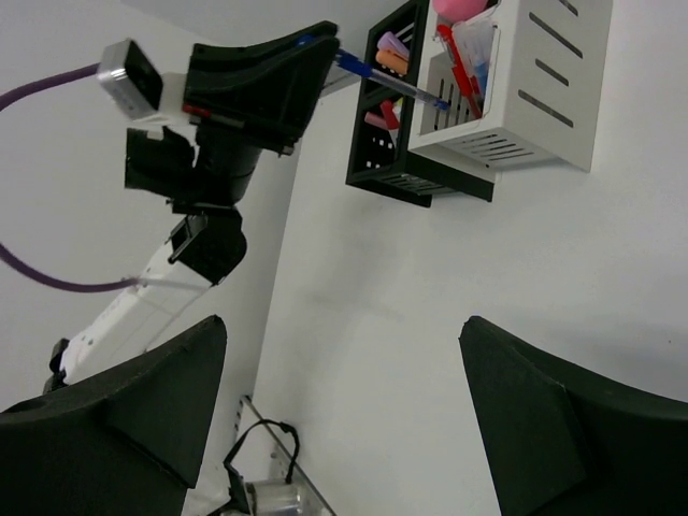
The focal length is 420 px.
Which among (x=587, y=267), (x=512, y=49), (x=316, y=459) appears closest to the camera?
(x=512, y=49)

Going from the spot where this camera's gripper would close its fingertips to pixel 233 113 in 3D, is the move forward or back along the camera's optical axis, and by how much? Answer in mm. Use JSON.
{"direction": "forward", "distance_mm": 199}

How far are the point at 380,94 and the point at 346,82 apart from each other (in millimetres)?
428

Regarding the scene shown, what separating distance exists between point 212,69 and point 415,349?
38.3cm

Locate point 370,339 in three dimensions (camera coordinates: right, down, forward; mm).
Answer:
(27, 111, 621)

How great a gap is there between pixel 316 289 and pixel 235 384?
41.6 centimetres

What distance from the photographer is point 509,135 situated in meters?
0.33

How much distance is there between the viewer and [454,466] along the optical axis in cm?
45.7

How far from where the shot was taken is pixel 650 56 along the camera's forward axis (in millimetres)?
348

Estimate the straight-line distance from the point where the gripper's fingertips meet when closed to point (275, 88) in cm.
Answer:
26.0

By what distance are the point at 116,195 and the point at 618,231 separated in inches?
34.27

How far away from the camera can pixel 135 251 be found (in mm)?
885

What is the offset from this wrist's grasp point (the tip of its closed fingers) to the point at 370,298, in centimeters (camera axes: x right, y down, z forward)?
(3.0, 3.1, 48.7)

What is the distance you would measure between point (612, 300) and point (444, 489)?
273mm

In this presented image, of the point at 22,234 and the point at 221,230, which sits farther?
the point at 22,234

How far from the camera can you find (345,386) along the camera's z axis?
655 millimetres

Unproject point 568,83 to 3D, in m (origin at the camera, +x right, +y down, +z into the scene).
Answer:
(0.182, -0.151, 0.352)

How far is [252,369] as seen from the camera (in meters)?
1.05

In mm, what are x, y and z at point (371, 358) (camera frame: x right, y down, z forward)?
(28, 137, 611)

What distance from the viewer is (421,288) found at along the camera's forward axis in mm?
545

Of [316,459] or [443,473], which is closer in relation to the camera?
[443,473]

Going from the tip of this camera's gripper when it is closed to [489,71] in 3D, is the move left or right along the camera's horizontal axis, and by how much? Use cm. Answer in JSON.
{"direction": "right", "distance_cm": 10.9}

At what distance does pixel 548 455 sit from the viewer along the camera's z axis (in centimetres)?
8.6

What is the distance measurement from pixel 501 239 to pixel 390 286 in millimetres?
190

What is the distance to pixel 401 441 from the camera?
532 mm

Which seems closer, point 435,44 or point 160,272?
point 435,44

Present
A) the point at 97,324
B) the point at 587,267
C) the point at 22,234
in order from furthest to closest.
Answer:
the point at 22,234 > the point at 97,324 > the point at 587,267
